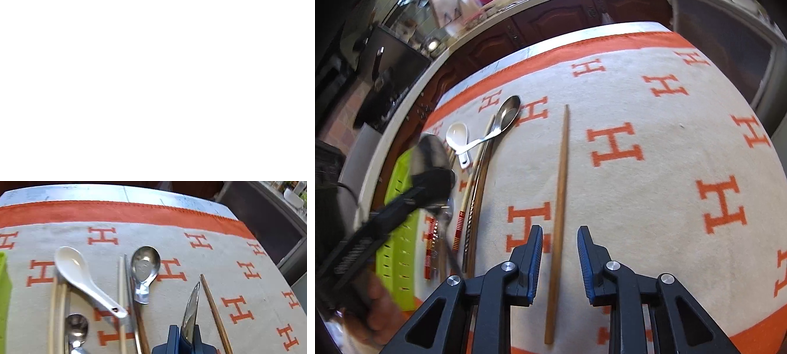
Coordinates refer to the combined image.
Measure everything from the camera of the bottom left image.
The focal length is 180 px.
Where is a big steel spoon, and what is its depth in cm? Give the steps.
Pixel: (145, 268)
Opposite edges: (131, 271), (155, 277)
Span in the image = sqrt((155 - 131)^2 + (277 - 271)^2) = 25 px
Actual span ≈ 3.4 cm
Depth = focal length * actual span / span in the image = 180 * 3.4 / 25 = 24.5 cm
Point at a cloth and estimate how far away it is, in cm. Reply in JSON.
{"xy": [240, 268], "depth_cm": 33.3}
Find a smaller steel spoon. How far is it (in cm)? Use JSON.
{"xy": [78, 345], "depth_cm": 15.2}
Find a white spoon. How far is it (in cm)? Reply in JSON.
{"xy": [85, 277], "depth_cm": 20.0}
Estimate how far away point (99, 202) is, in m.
0.309
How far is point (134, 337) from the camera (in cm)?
18.3
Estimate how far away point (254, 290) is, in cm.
31.1
